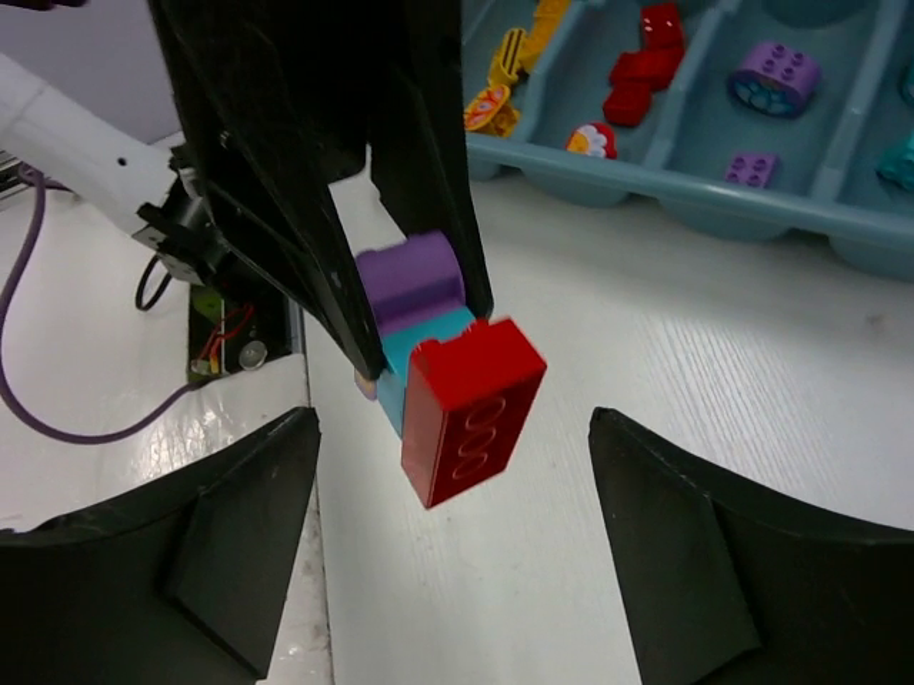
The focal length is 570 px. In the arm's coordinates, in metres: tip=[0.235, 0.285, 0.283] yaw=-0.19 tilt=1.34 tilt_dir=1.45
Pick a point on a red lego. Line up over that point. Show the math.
Red lego: at (474, 384)
Spot straight below the gripper: (452, 418)
Offset right in the picture ≈ 0.009 m
Offset up in the picture ≈ 0.005 m
Picture right, in the arm's axes = (cos(yaw), sin(yaw)) = (cos(-0.19), sin(-0.19)) = (0.982, -0.189)
Picture up, in the arm's axes = (-sin(yaw), cos(yaw)) = (0.189, 0.982)
Move = offset right × picture right + offset up × picture up = 0.009 × (0.982, -0.189) + 0.005 × (0.189, 0.982) = (0.010, 0.003) m
Goal = tip + move = (0.235, 0.285) + (0.010, 0.003) = (0.245, 0.288) m
Distance to move = √(0.010² + 0.003²) = 0.010 m
Lined up before the move (within 0.02 m)? 0.010 < 0.02, so yes
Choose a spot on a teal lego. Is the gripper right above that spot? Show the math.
Teal lego: at (394, 341)
Spot straight below the gripper: (452, 418)
Offset right in the picture ≈ -0.018 m
Offset up in the picture ≈ 0.026 m
Picture right, in the arm's axes = (cos(yaw), sin(yaw)) = (cos(-0.19), sin(-0.19)) = (0.982, -0.189)
Picture up, in the arm's axes = (-sin(yaw), cos(yaw)) = (0.189, 0.982)
Move = offset right × picture right + offset up × picture up = -0.018 × (0.982, -0.189) + 0.026 × (0.189, 0.982) = (-0.013, 0.029) m
Goal = tip + move = (0.235, 0.285) + (-0.013, 0.029) = (0.222, 0.314) m
Distance to move = √((-0.013)² + 0.029²) = 0.032 m
Lined up (within 0.02 m)? 0.032 ≥ 0.02, so no
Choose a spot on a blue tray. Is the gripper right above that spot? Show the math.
Blue tray: at (817, 157)
Spot straight below the gripper: (452, 418)
Offset right in the picture ≈ 0.218 m
Offset up in the picture ≈ 0.269 m
Picture right, in the arm's axes = (cos(yaw), sin(yaw)) = (cos(-0.19), sin(-0.19)) = (0.982, -0.189)
Picture up, in the arm's axes = (-sin(yaw), cos(yaw)) = (0.189, 0.982)
Move = offset right × picture right + offset up × picture up = 0.218 × (0.982, -0.189) + 0.269 × (0.189, 0.982) = (0.265, 0.223) m
Goal = tip + move = (0.235, 0.285) + (0.265, 0.223) = (0.500, 0.508) m
Distance to move = √(0.265² + 0.223²) = 0.346 m
Lined up (within 0.02 m)? 0.346 ≥ 0.02, so no
